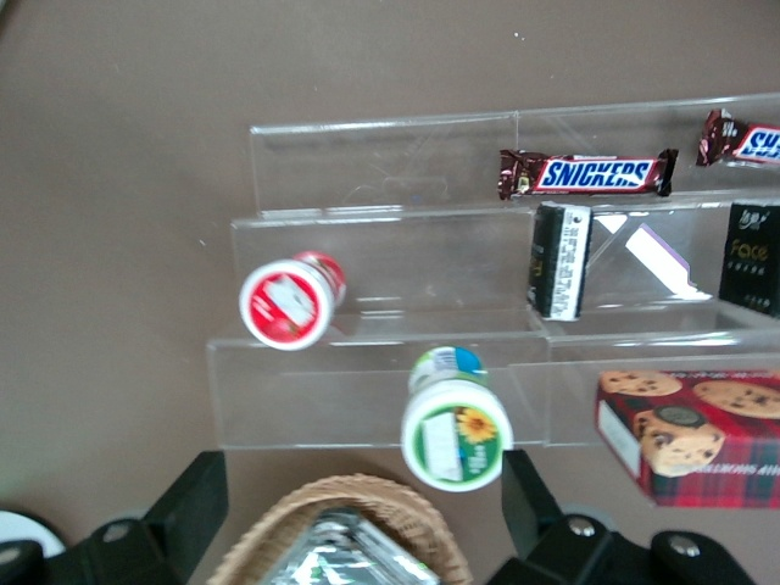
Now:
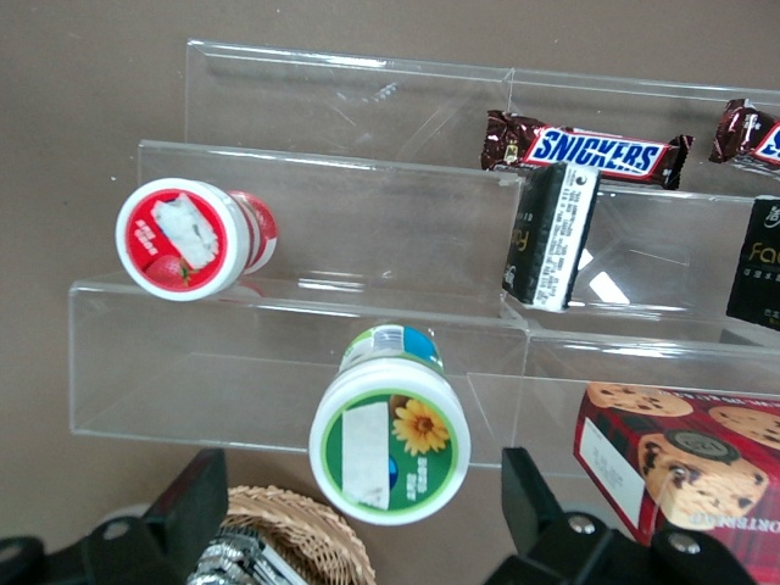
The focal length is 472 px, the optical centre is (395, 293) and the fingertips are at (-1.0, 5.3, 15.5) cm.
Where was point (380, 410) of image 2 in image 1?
[447, 418]
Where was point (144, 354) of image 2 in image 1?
[266, 387]
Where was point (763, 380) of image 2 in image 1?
[744, 355]
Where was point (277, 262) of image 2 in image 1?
[348, 301]
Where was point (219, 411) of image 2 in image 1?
[325, 422]
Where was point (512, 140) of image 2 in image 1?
[523, 173]
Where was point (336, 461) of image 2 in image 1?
[422, 453]
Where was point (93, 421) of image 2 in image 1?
[234, 438]
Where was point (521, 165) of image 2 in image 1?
[533, 192]
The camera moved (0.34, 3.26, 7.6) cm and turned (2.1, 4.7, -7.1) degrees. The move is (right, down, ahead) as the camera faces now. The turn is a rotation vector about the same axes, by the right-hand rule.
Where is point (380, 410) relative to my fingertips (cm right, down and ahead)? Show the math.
Match in image 1: (447, 418)
Lens distortion: small
With the camera's turn undone = (447, 418) rotated by (-2.1, -4.7, 7.1) degrees = (392, 439)
Parallax in y = 439 - 410 = 29 px
Pixels from centre = 439 - 293 = 146 px
Depth = (focal length * move down - pixels from centre * move ahead) / parallax = (472 * 3.26 - 146 * 7.6) / 29 = (1538.72 - 1109.6) / 29 = 429.12 / 29 = 14.8 cm
Right of the camera = (x - centre x) * depth / focal length = (380 - 395) * 14.8 / 472 = -0.5 cm
Down from the camera = (y - centre y) * depth / focal length = (410 - 293) * 14.8 / 472 = 3.7 cm
Offset = (right, down, depth) - fingertips = (-0.5, 3.7, 14.8) - (-1.0, 5.3, 15.5) = (0.5, -1.6, -0.7) cm
Between the fingers? maybe
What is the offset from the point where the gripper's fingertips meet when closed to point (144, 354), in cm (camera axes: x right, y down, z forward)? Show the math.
Match in image 1: (266, 387)
Lens distortion: small
With the camera's turn undone = (266, 387) rotated by (-2.1, -4.7, 7.1) degrees = (210, 388)
Parallax in x = 210 - 144 = 66 px
Pixels from centre = 210 - 395 = -185 px
Depth = (focal length * move right - pixels from centre * move ahead) / parallax = (472 * 0.34 - (-185) * 7.6) / 66 = (160.48 - (-1406)) / 66 = 1566.48 / 66 = 23.7 cm
Right of the camera = (x - centre x) * depth / focal length = (144 - 395) * 23.7 / 472 = -12.6 cm
Down from the camera = (y - centre y) * depth / focal length = (354 - 293) * 23.7 / 472 = 3.1 cm
Offset = (right, down, depth) - fingertips = (-12.6, 3.1, 23.7) - (-1.0, 5.3, 15.5) = (-11.6, -2.2, 8.2) cm
Between the fingers? no
